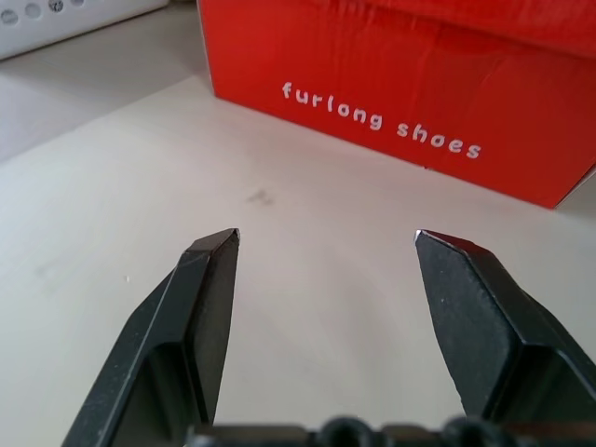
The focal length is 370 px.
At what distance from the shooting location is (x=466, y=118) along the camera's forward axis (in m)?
0.17

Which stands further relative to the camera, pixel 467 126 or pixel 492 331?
pixel 467 126

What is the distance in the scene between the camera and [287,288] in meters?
0.14

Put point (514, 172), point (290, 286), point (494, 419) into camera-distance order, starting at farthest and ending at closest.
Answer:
point (514, 172) → point (290, 286) → point (494, 419)

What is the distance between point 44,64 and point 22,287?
0.17 meters

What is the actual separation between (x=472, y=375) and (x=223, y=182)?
139 millimetres

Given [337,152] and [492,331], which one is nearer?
[492,331]

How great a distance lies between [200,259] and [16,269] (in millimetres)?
115

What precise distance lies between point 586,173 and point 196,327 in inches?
7.14

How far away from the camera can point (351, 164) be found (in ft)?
0.63

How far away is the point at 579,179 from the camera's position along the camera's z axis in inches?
6.42

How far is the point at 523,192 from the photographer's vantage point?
0.590 feet

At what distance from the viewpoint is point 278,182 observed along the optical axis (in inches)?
7.17

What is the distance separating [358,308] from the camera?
13.8 cm

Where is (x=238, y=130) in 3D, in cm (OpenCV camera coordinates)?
(-3.2, -5.2, 20.5)

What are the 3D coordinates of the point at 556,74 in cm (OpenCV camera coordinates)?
(9.8, -5.7, 13.7)

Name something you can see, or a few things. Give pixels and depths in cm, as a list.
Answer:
- shoebox [400, 84]: 16.5 cm

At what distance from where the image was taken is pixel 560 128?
0.495ft
